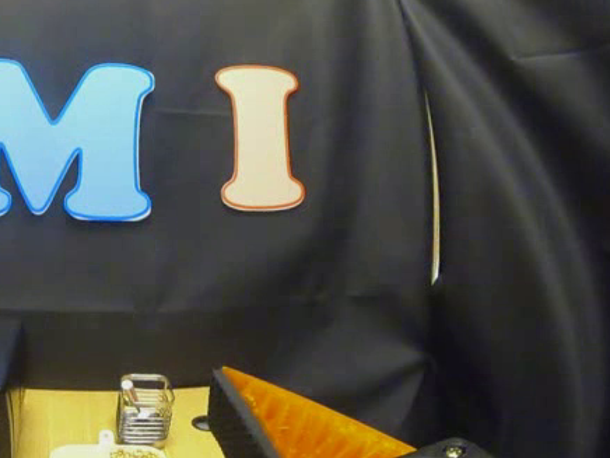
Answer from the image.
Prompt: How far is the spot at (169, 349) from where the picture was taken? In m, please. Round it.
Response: about 0.76 metres

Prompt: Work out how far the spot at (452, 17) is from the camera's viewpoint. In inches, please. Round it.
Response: about 36 inches

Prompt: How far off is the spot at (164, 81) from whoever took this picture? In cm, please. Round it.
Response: about 72 centimetres

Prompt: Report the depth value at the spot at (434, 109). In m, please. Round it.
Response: about 0.98 metres

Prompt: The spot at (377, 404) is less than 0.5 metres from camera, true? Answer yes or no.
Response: no

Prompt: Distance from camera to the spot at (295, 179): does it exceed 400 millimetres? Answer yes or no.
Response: yes

